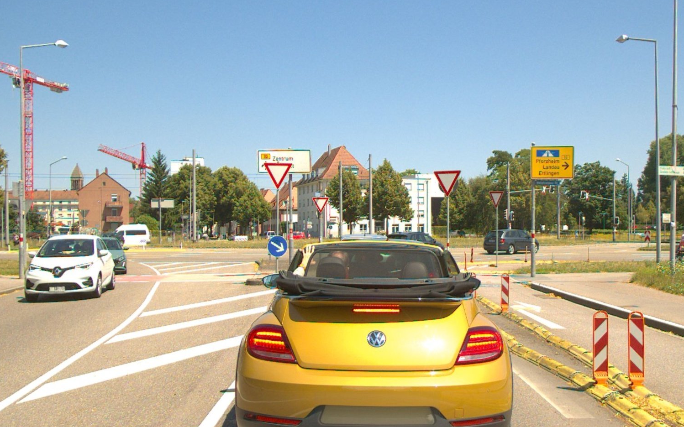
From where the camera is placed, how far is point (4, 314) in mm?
16043

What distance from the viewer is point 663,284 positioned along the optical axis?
58.9ft

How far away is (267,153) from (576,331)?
1574cm

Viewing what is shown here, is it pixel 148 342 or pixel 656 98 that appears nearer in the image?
pixel 148 342

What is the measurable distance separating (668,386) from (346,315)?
4.50 m

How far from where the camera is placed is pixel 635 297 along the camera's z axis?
15.9 metres

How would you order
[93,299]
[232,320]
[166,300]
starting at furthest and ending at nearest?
[93,299], [166,300], [232,320]

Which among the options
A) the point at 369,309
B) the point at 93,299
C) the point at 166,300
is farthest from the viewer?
the point at 93,299

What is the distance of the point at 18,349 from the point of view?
34.6 ft

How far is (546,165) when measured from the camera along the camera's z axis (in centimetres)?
2544

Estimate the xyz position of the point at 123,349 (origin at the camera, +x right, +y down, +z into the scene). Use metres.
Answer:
(-2.93, 1.75, 10.05)

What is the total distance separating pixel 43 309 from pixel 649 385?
13492 mm

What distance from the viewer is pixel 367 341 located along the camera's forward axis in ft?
14.1

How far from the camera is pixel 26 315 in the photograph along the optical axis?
15.3 m

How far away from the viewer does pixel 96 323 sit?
44.0 ft

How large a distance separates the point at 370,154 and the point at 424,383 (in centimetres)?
7273

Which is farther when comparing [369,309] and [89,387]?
[89,387]

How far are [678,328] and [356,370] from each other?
358 inches

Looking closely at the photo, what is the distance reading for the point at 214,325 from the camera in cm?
1226

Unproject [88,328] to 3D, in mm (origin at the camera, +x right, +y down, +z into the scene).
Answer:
(-4282, 1861, 12676)

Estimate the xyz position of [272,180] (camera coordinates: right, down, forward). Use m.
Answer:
(-1.98, -0.90, 21.42)

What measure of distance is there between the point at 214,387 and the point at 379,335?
358cm
